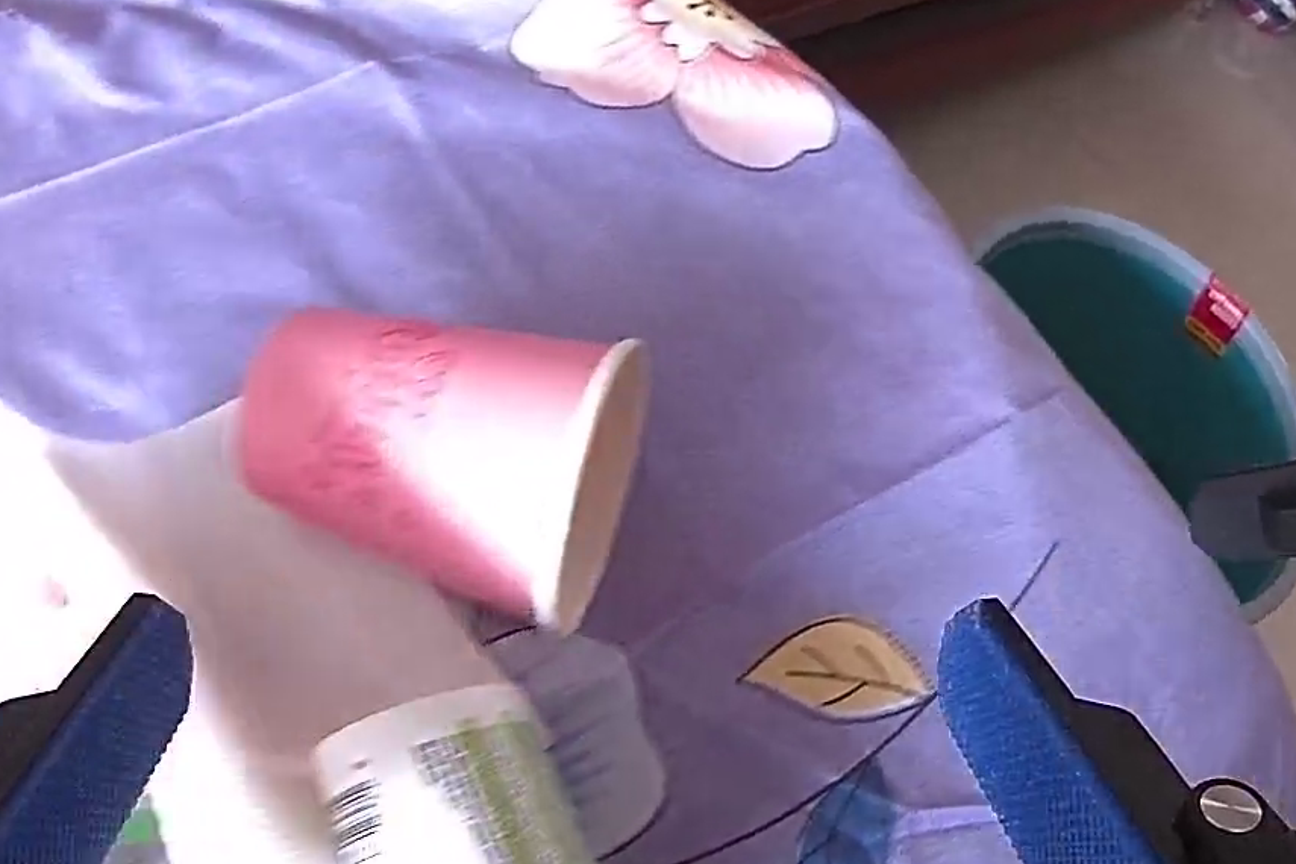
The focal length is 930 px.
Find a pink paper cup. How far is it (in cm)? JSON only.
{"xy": [463, 452], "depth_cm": 19.1}
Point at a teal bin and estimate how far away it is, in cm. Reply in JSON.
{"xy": [1111, 294], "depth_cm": 45.0}
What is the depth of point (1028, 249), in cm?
42.9
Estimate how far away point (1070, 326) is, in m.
0.48
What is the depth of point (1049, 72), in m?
1.21
